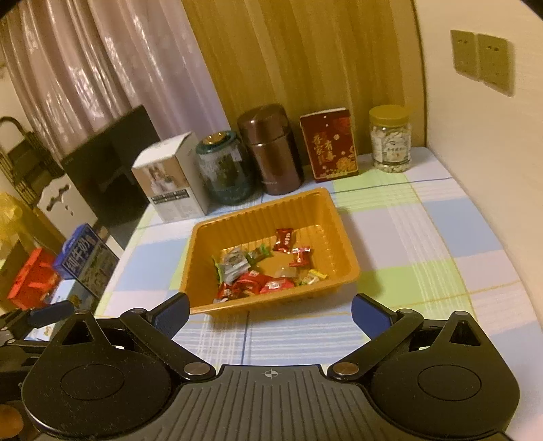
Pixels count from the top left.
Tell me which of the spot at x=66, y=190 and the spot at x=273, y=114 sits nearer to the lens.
The spot at x=273, y=114
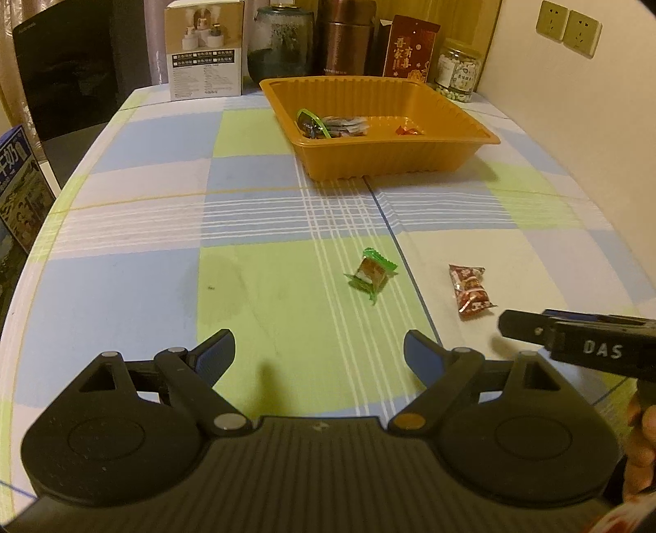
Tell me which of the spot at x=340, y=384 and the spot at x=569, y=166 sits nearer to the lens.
The spot at x=340, y=384
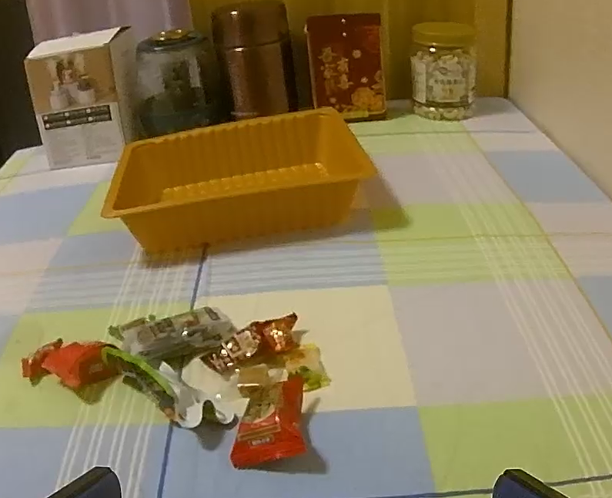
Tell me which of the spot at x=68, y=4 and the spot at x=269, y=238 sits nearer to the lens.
The spot at x=269, y=238
